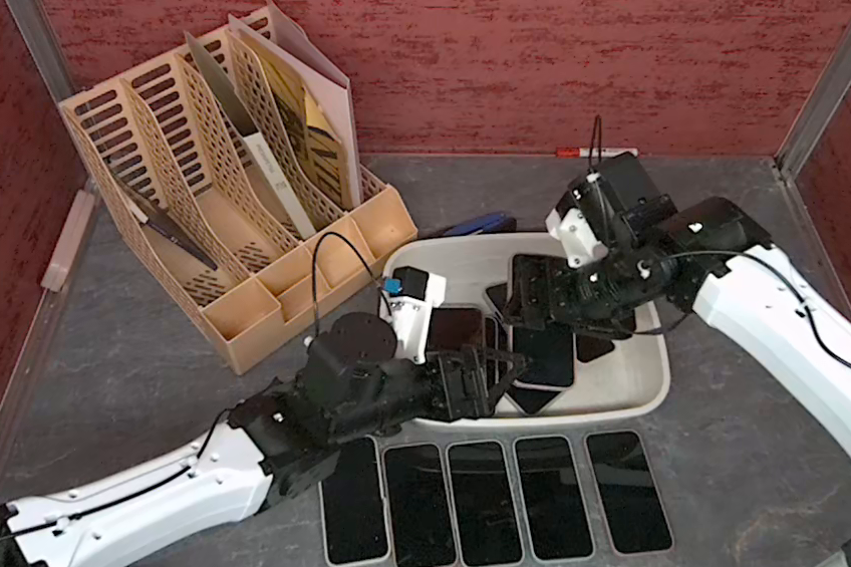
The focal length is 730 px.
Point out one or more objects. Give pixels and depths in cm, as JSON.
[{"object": "blue pen", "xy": [496, 220], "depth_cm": 112.6}, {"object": "black notebook in organizer", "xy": [160, 218], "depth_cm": 112.5}, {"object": "gold patterned folder", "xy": [321, 122], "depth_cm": 92.8}]
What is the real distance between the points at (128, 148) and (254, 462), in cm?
60.5
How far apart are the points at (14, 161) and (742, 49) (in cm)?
108.5
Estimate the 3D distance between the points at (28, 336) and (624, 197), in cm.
89.0
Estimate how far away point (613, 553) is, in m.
0.832
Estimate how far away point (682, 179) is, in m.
1.217
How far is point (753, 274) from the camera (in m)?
0.523
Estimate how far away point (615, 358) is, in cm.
98.8
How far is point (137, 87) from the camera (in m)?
0.968
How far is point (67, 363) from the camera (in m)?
0.991
